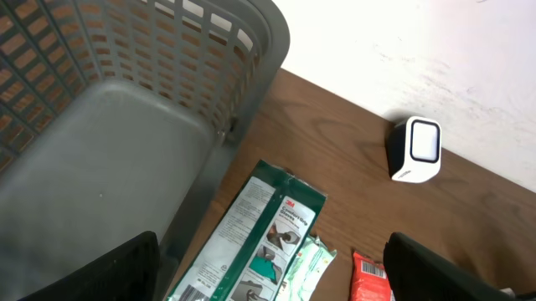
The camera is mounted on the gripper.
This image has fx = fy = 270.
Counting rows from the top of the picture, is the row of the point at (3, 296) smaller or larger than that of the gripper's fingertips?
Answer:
Larger
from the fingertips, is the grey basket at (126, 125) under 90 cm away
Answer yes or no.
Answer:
Yes
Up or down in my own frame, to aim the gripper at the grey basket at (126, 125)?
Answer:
Down
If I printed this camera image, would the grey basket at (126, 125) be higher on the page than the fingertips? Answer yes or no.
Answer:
Yes
